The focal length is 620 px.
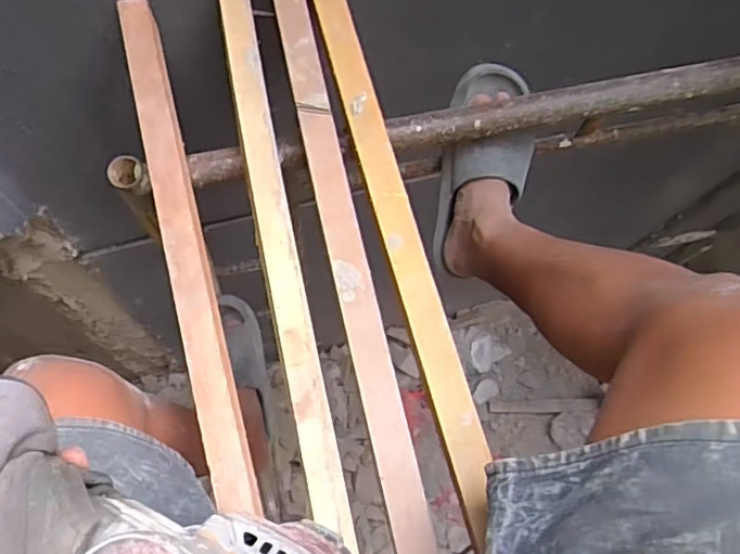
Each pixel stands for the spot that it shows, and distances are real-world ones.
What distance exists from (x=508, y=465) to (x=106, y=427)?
1.034 feet

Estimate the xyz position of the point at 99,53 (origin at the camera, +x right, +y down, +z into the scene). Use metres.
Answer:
(-0.380, -0.314, 0.855)

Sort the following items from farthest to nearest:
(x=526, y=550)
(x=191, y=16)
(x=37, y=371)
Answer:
(x=191, y=16)
(x=37, y=371)
(x=526, y=550)

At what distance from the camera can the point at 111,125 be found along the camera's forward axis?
39.04 inches

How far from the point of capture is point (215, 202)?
113.8 cm

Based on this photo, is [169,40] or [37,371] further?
[169,40]

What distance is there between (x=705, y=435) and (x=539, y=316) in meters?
0.28

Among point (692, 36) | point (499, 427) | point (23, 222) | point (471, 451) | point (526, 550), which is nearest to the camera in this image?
point (526, 550)

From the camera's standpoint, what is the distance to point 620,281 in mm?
550

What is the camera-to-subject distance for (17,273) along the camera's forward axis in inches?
50.77

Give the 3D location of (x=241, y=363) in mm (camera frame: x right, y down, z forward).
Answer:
(-202, 136, 950)

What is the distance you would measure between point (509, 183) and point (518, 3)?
0.34 m

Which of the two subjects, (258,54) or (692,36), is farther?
(692,36)

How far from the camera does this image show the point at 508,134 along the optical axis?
846 millimetres

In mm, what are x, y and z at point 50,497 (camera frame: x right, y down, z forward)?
(-156, 107, 283)

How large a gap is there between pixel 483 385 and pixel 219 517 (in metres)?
2.18

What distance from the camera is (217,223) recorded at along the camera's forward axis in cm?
114.3

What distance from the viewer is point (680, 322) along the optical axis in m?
0.46

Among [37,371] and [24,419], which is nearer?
[24,419]

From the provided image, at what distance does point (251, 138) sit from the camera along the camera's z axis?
0.70 meters

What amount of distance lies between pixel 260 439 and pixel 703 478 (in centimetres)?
69.2

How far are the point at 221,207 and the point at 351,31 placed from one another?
483mm

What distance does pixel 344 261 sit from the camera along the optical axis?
64.8 cm
